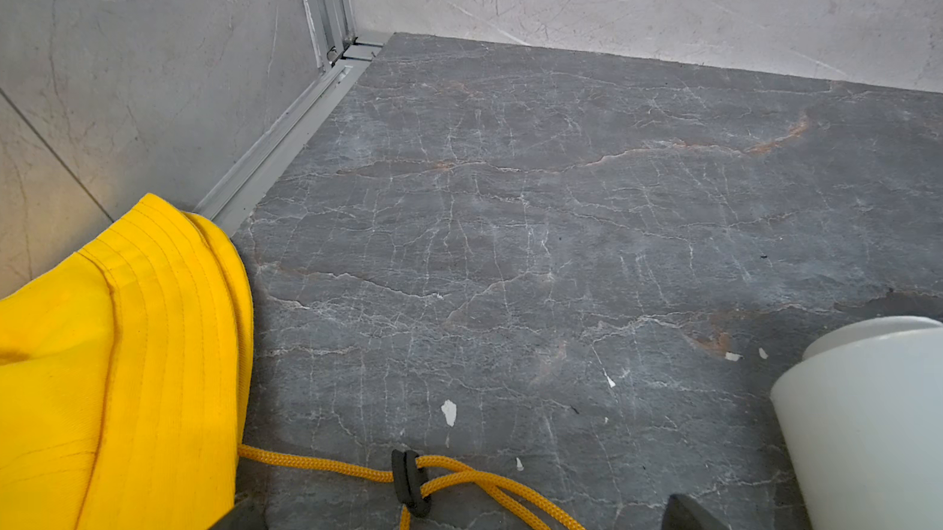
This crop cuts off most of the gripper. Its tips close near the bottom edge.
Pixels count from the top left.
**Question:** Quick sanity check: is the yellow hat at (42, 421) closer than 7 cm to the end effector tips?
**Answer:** No.

